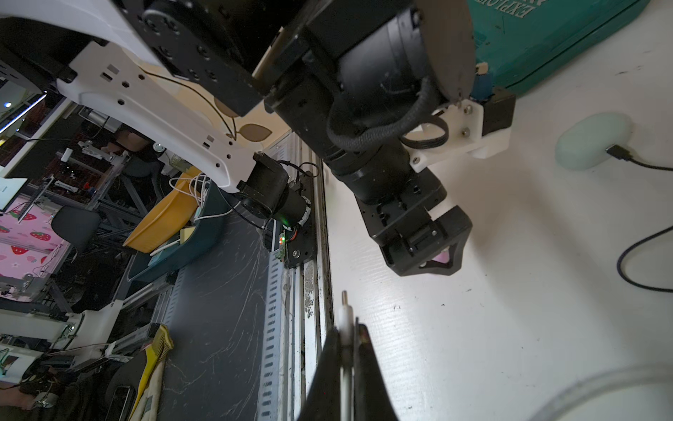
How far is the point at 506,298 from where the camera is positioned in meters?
0.236

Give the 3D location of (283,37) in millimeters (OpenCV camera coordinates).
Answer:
(-30, -91, 134)

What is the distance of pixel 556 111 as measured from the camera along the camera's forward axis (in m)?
0.279

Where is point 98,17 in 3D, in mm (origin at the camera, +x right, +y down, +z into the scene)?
(-130, -98, 132)

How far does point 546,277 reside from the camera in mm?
224

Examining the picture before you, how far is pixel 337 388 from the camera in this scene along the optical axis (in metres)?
0.069

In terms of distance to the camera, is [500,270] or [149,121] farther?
[149,121]

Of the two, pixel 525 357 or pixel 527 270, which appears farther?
pixel 527 270

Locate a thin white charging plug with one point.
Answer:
[344,310]

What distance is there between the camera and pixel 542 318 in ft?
0.702

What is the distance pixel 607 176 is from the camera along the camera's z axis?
22.7cm

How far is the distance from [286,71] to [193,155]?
23.6 cm

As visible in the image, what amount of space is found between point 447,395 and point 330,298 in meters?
0.181

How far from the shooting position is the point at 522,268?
0.778 feet

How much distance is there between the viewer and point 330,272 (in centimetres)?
37.8

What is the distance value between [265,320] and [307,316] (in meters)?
0.092

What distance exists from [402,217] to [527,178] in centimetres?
19.0

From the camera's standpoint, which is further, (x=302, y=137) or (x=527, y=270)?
(x=527, y=270)
